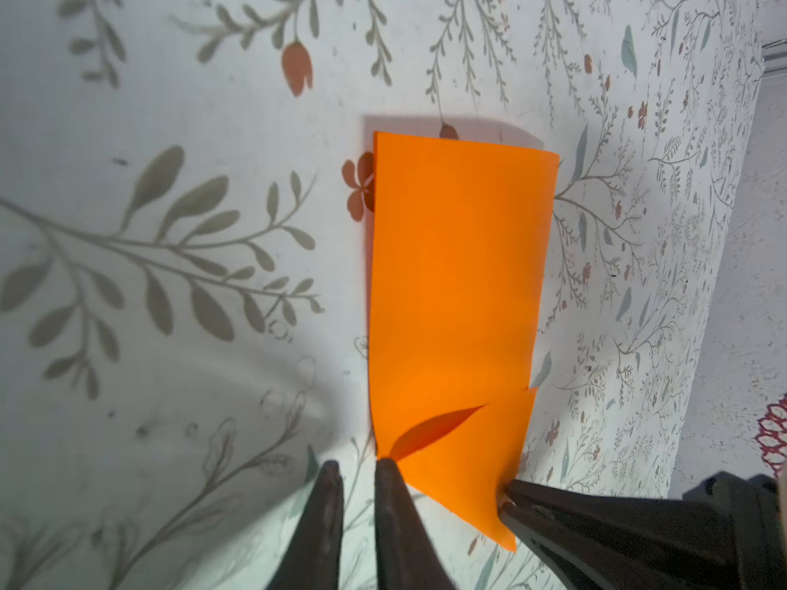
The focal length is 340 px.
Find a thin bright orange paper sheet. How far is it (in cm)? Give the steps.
Position in the image: (463, 207)
Endpoints: (431, 497), (467, 142)
Size in pixels = √((467 - 431)² + (497 - 142)²) = 357 px
Physical size ≈ 12.5 cm
Distance = focal length × physical size / size in pixels = 340 × 12.5 / 357 = 11.9 cm
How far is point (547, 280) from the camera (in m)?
0.172
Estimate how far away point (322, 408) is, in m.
0.097
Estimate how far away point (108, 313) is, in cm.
6.4
